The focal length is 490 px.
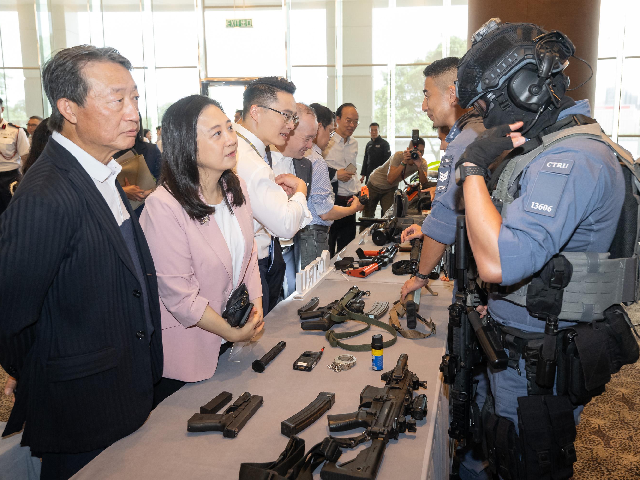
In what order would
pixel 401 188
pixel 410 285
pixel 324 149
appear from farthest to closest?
pixel 401 188 → pixel 324 149 → pixel 410 285

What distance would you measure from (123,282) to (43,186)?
1.06 ft

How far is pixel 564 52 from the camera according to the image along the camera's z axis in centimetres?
145

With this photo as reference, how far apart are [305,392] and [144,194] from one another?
1.65 meters

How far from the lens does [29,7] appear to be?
10.0 meters

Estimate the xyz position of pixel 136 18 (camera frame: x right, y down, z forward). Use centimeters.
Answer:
(-387, -468, 1024)

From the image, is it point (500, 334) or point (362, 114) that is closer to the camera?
point (500, 334)

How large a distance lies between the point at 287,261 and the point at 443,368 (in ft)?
5.92

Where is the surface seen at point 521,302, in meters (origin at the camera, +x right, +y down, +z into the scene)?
(0.58, 0.18, 1.44)

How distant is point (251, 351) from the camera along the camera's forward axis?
183 cm

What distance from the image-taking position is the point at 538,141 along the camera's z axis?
1411mm

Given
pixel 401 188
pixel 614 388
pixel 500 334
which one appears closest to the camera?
pixel 500 334

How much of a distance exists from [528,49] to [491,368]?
3.14 ft

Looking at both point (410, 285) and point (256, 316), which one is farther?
point (410, 285)

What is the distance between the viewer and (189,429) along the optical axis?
4.32 ft

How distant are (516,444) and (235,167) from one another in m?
1.45

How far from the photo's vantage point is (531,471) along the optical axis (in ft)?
4.67

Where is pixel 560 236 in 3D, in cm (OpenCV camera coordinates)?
(60, -1, 125)

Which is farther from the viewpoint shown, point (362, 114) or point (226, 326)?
point (362, 114)

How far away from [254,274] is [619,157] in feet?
4.22

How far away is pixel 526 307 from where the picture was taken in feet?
4.76

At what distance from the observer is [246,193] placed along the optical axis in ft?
6.50

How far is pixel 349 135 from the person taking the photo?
5.64 metres
